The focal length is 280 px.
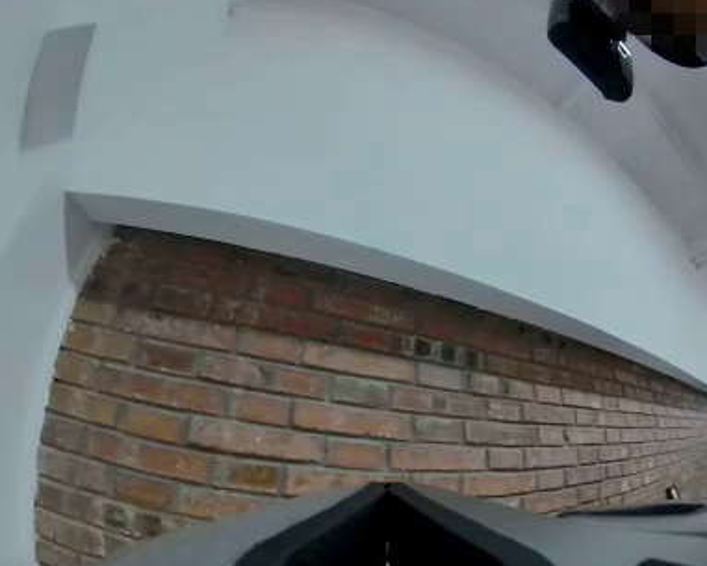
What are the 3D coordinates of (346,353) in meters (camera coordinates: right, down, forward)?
(-0.016, 0.139, 0.545)

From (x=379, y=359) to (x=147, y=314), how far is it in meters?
0.468

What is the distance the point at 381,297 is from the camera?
0.630m

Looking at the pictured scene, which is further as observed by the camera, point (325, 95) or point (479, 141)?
point (479, 141)

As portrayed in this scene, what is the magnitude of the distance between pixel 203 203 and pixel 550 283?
2.489 ft

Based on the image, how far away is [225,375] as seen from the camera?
466 millimetres

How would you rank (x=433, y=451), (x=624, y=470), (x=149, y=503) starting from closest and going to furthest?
1. (x=149, y=503)
2. (x=433, y=451)
3. (x=624, y=470)

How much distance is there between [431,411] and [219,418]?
0.414 metres

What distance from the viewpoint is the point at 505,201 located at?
696 mm

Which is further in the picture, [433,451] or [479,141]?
[479,141]

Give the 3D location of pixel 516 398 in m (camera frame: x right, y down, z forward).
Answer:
(0.416, 0.281, 0.595)

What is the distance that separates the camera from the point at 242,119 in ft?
1.863

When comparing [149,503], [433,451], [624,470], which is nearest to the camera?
[149,503]

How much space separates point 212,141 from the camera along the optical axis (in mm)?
518

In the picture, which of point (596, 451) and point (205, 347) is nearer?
point (205, 347)

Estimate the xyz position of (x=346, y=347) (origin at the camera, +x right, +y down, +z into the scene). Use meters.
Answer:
(-0.016, 0.129, 0.551)

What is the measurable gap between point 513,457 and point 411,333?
1.304 feet

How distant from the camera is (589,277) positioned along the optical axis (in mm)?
686

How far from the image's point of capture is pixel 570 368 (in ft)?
2.287

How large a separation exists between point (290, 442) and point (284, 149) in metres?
0.555

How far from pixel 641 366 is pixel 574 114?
180.2cm

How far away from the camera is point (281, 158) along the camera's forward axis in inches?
21.20

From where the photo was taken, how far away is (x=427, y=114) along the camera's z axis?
2.597 feet
